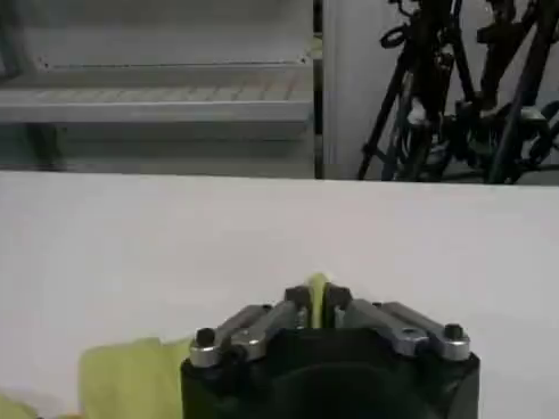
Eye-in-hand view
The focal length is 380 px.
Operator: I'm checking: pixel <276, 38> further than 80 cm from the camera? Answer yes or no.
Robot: yes
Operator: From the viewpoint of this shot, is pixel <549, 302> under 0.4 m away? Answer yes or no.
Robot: yes
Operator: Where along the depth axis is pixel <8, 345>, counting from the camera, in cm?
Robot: The camera is 20.2 cm from pixel <8, 345>.
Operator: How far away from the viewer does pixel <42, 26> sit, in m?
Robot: Around 1.162 m.
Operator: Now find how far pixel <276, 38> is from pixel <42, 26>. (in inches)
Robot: I get 27.2 in.
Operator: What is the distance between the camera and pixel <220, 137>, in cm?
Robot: It's roughly 121.0 cm from the lens.
